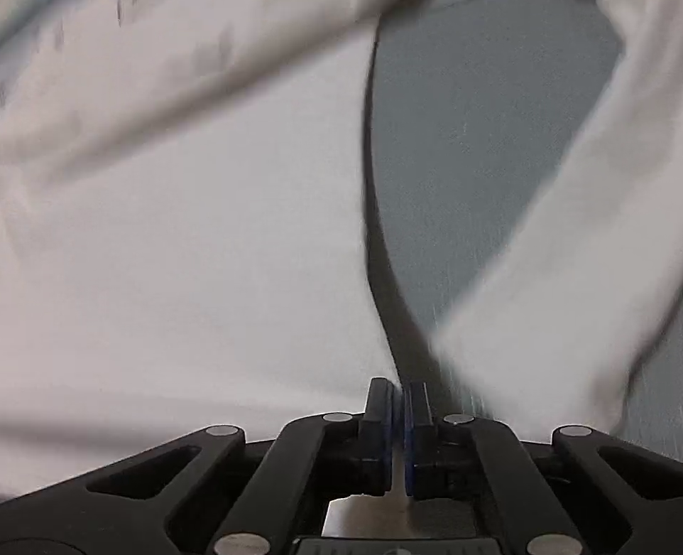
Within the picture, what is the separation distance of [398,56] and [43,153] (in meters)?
0.340

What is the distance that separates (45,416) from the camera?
300mm

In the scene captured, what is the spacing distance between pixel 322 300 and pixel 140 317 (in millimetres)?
117

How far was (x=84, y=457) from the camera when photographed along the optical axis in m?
0.271

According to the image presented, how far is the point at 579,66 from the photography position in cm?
22.5

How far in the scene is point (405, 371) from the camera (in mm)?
208

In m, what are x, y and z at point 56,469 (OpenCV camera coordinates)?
(-0.178, 0.116, 0.280)

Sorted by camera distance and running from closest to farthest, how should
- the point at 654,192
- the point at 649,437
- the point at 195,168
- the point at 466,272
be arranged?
the point at 649,437, the point at 654,192, the point at 466,272, the point at 195,168

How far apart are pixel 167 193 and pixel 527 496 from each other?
0.291 metres

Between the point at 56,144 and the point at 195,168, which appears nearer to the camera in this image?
the point at 195,168

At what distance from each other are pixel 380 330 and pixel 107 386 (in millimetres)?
168

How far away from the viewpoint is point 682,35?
182 mm

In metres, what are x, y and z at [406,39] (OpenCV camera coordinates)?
(0.034, -0.134, 0.278)

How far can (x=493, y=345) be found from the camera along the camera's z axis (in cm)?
19.2

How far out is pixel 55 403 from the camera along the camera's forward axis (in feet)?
0.979

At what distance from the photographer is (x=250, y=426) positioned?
22.8 centimetres

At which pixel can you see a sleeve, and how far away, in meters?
[640,133], 0.185 meters

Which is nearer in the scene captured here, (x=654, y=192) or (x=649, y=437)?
(x=649, y=437)
